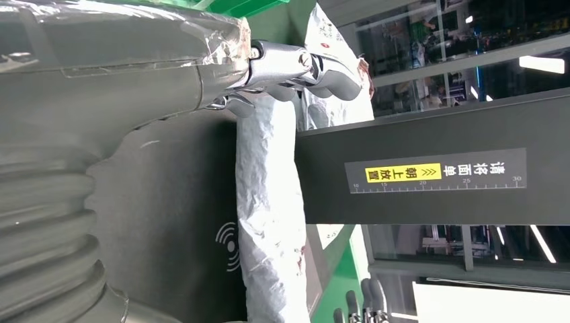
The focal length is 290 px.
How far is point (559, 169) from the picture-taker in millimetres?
307

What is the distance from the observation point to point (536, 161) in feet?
1.030

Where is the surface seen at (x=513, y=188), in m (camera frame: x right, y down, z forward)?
(0.264, 0.033, 0.332)

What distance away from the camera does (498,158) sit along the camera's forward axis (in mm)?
329

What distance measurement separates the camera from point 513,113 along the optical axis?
0.308 meters

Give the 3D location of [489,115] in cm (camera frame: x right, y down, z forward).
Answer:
(22.6, -4.9, 31.9)

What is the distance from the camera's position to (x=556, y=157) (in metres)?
0.304

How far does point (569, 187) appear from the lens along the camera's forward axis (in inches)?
12.15

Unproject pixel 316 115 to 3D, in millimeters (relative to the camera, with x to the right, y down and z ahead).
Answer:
(55, -76, 504)

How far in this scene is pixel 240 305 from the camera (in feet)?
1.084

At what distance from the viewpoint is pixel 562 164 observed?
30.5 centimetres

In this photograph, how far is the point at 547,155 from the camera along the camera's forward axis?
30.8cm

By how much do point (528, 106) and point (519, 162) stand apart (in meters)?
0.062

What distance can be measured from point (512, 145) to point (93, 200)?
0.407 m
